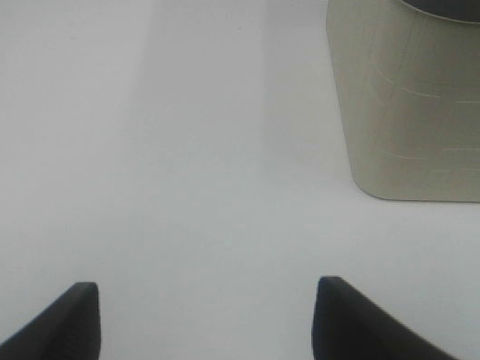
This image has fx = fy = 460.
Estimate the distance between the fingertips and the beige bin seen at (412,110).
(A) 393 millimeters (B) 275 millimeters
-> (B) 275 millimeters
